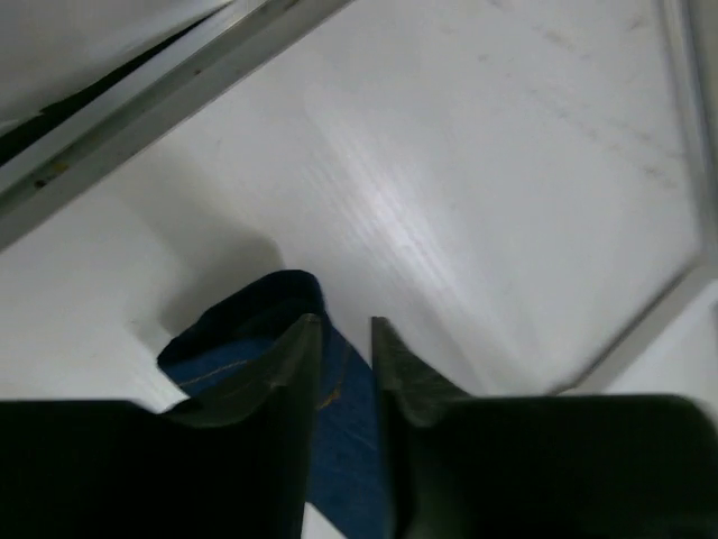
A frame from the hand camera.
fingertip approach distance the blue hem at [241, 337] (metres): 0.04
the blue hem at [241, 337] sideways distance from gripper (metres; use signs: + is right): -0.06
